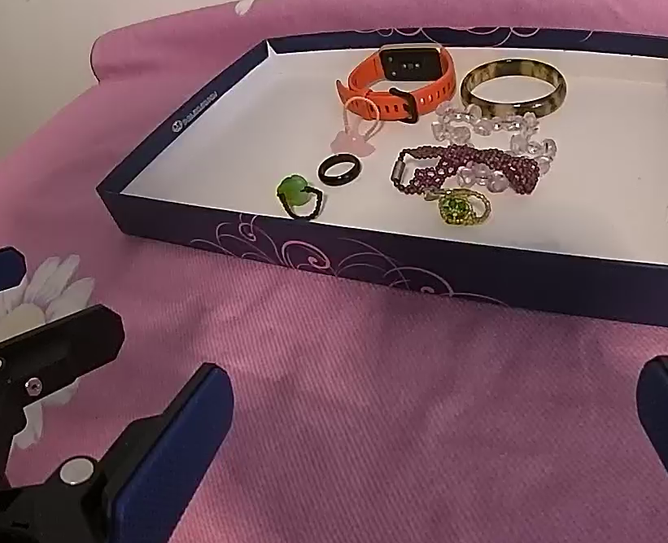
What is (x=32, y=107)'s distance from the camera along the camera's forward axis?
32.37 inches

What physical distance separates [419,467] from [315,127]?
0.212 meters

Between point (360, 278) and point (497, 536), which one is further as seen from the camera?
point (360, 278)

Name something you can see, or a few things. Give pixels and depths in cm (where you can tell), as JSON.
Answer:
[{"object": "purple bead bracelet", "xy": [467, 166]}, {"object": "dark blue shallow box", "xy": [430, 278], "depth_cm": 17.9}, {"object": "clear bead bracelet", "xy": [495, 129]}, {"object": "black ring", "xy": [341, 170]}, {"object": "orange watch", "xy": [400, 80]}, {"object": "green-stone gold ring", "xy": [460, 205]}]

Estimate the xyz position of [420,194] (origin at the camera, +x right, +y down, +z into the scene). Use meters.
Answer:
(0.040, -0.035, 0.226)

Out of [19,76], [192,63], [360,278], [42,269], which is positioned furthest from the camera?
[19,76]

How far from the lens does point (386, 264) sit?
0.601ft

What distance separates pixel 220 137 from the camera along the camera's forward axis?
320 millimetres

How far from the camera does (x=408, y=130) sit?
10.40 inches

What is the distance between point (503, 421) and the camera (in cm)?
14.5

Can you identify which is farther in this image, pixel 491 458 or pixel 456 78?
pixel 456 78

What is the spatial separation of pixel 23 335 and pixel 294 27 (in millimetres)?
376

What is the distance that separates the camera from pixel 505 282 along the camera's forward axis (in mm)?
162

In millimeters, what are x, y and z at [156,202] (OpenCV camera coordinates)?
(-87, -32, 232)

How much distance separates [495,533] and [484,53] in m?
0.270

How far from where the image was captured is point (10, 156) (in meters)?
0.443

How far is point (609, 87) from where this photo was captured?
0.803ft
